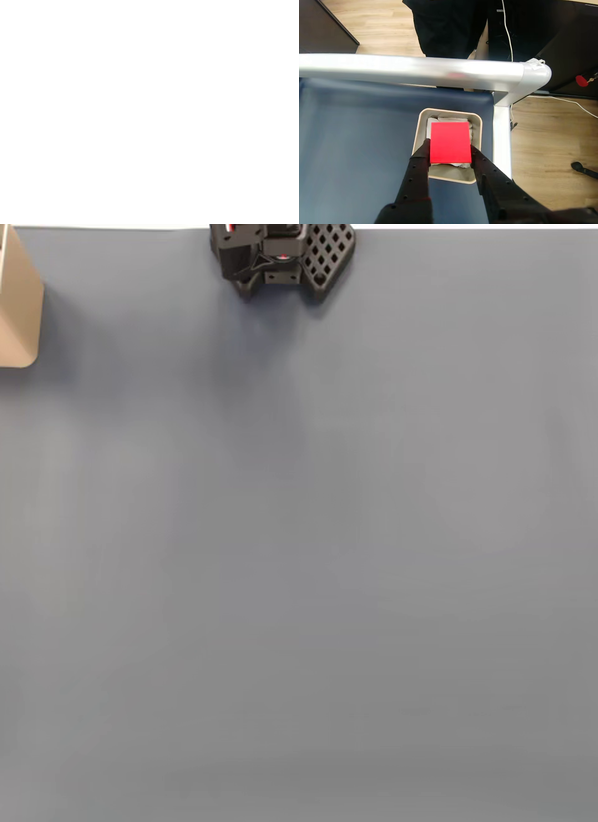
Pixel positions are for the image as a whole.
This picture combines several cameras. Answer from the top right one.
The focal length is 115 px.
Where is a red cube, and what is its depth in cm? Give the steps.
Location: (449, 141)
Edges: (450, 122), (450, 163)
Apparent size = 163 - 122 = 41 px
Actual size ≈ 3.8 cm
Depth = focal length · actual size / apparent size = 115 · 3.8 / 41 = 10.7 cm
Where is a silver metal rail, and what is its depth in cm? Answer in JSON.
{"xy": [420, 71], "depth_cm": 13.9}
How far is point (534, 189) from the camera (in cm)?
82.7
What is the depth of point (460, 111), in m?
0.218
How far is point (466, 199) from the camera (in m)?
0.187
